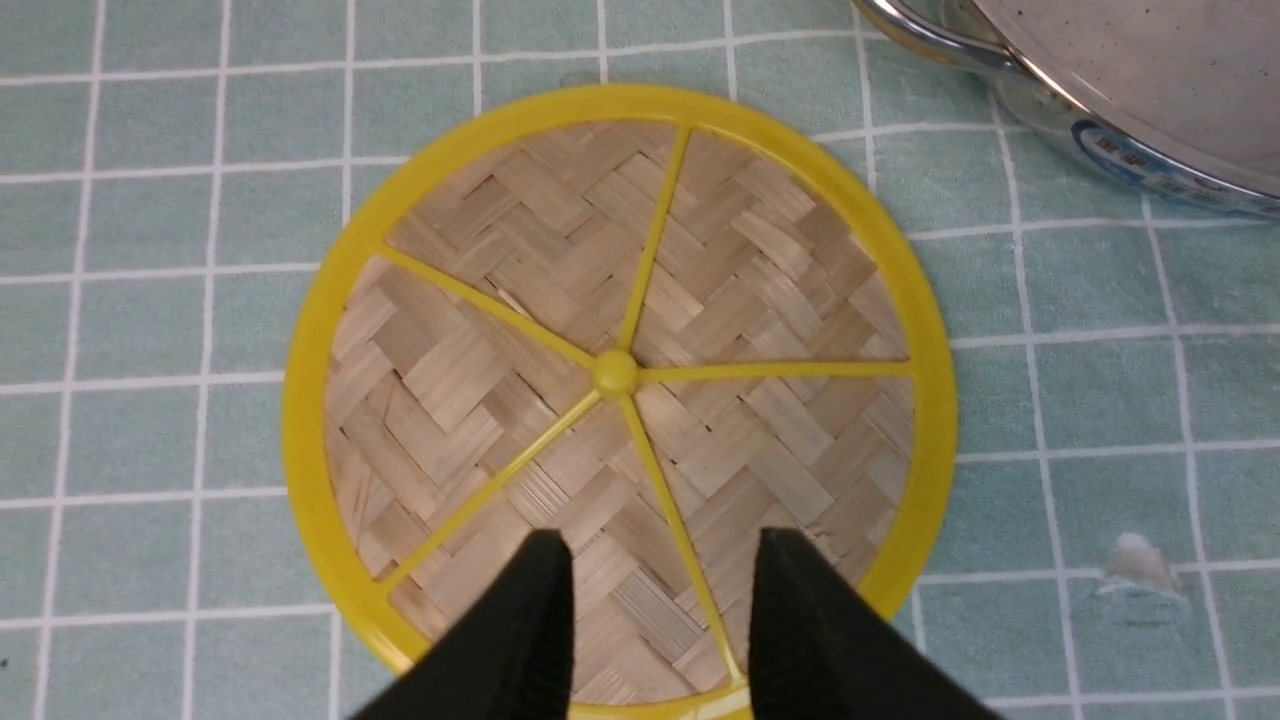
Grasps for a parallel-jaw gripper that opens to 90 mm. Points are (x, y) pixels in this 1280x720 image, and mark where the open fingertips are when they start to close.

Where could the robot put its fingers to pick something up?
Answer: [[530, 408], [695, 344]]

